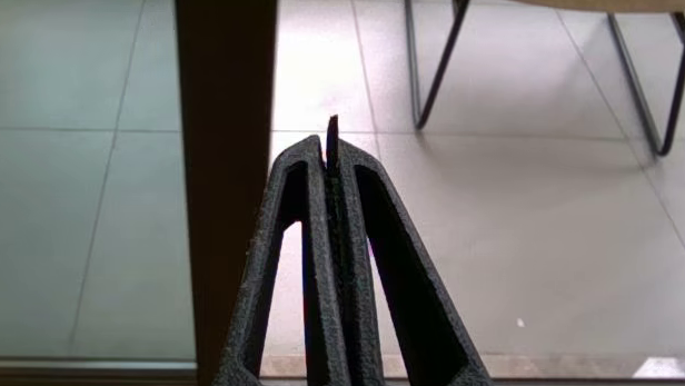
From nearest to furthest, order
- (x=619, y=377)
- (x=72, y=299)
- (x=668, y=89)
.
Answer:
1. (x=72, y=299)
2. (x=619, y=377)
3. (x=668, y=89)

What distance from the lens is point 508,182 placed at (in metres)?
1.666

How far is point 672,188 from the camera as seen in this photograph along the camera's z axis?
1.720m

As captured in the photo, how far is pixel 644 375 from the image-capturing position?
1312 mm

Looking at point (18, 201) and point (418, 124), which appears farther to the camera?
point (418, 124)

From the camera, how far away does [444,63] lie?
163.7cm

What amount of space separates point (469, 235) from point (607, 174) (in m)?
0.419

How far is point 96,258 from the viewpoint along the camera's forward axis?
2.816 ft

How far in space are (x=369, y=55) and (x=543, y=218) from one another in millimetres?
692

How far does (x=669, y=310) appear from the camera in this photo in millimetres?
1453

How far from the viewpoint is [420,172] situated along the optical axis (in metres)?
1.656

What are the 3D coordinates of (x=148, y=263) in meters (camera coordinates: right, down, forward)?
(-0.242, 0.088, 0.875)

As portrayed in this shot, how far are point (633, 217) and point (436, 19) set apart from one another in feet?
2.763

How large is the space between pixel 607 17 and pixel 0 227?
196.0 cm

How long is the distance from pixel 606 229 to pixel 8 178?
1.249 m

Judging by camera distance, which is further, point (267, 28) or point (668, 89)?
point (668, 89)

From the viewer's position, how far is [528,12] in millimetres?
2232

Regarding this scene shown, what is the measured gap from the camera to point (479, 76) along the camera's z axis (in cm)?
197.4

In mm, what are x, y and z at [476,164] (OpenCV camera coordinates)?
(300, -64, 1704)

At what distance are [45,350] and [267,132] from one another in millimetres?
528

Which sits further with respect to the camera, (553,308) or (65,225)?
(553,308)

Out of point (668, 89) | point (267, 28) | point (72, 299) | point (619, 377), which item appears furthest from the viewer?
point (668, 89)

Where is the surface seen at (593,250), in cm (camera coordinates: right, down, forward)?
(50.9, 12.1, 154.8)
